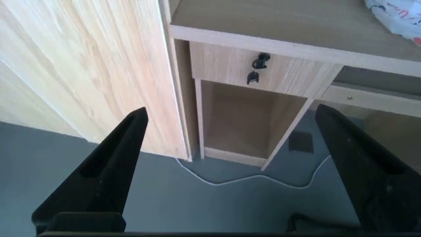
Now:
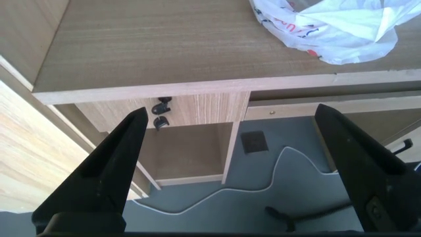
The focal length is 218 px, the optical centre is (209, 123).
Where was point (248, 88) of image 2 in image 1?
[344, 62]
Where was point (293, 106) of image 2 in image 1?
[372, 97]
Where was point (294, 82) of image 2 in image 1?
[391, 65]
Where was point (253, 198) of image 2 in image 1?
[288, 192]
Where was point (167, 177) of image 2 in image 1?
[215, 147]
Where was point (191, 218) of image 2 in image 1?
[226, 192]
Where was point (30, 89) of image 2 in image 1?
[169, 21]
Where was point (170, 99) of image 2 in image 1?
[269, 58]
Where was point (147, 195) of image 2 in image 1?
[191, 160]
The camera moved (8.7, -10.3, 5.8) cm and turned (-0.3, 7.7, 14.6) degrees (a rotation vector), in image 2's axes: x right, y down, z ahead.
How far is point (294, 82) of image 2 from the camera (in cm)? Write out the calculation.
In image 1: (391, 65)
Lens distortion: small
With the camera's turn undone = (391, 65) rotated by (0.3, -7.7, -14.6) degrees = (329, 32)
Shift in y = 32 − 82 = -50 px
Pixels from centre = 32 − 123 = -91 px
Depth = (focal length × move down − pixels from centre × move ahead) ÷ shift = (218 × (-10.3) − (-91) × 5.8) ÷ (-50) = (-2245.4 − (-527.8)) ÷ (-50) = -1717.6 ÷ (-50) = 34.4 cm
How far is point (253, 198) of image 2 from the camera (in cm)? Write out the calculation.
In image 1: (288, 192)
Lens distortion: small
With the camera's turn undone = (288, 192) rotated by (0.3, -7.7, -14.6) degrees = (270, 170)
Shift in y = 170 − 198 = -28 px
Pixels from centre = 170 − 123 = 47 px
Depth = (focal length × move down − pixels from centre × move ahead) ÷ shift = (218 × (-10.3) − 47 × 5.8) ÷ (-28) = (-2245.4 − 272.6) ÷ (-28) = -2518 ÷ (-28) = 89.9 cm
